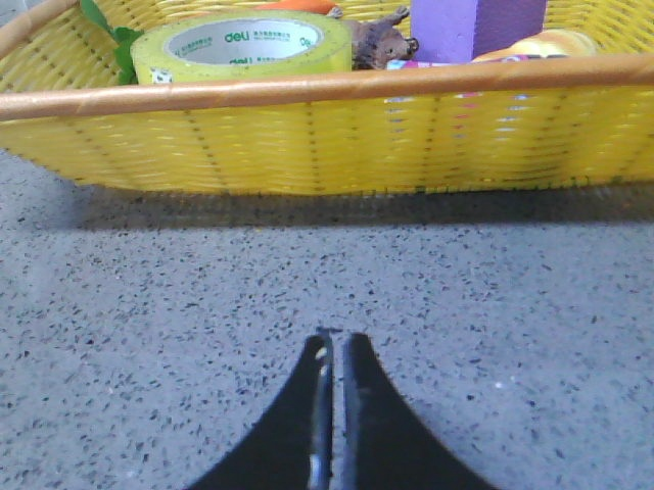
### Any idea how far pixel 275,452 is from pixel 492,449?
1. 6cm
2. 15cm
3. 9cm
3

### Of pixel 546,464 and pixel 172,133, is the latter farther from the camera?
1. No
2. Yes
2

### Please determine whether pixel 173,54 is closer to the camera than pixel 492,449.
1. Yes
2. No
2

### Please report the distance between the lens and pixel 90,107.
1. 9cm
2. 68cm
3. 35cm
4. 18cm
4

